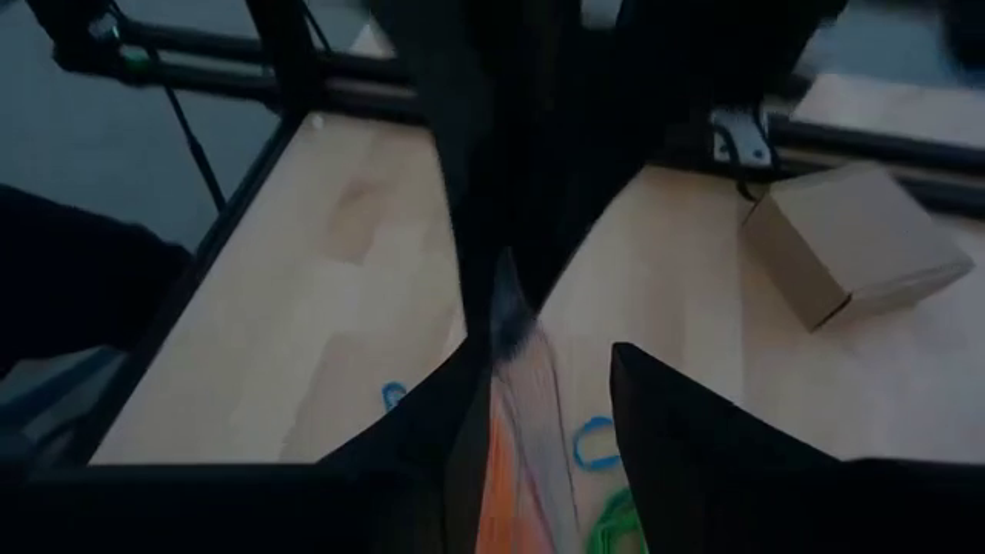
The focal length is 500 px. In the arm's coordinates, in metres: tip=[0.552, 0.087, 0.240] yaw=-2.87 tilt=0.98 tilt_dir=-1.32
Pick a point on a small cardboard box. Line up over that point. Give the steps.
Small cardboard box: at (853, 248)
Going straight down, the gripper lands at: (507, 535)
Gap right in the picture ≈ 0.247 m
Gap up in the picture ≈ 0.175 m
Picture right, in the arm's axes = (cos(yaw), sin(yaw)) = (cos(-2.87), sin(-2.87)) = (-0.963, -0.268)
Picture up, in the arm's axes = (-sin(yaw), cos(yaw)) = (0.268, -0.963)
Move = gap right × picture right + gap up × picture up = 0.247 × (-0.963, -0.268) + 0.175 × (0.268, -0.963) = (-0.191, -0.235) m
Goal = tip + move = (0.552, 0.087) + (-0.191, -0.235) = (0.361, -0.148) m
Distance to move = √((-0.191)² + (-0.235)²) = 0.303 m
Already lined up (within 0.02 m)? 0.303 ≥ 0.02, so no
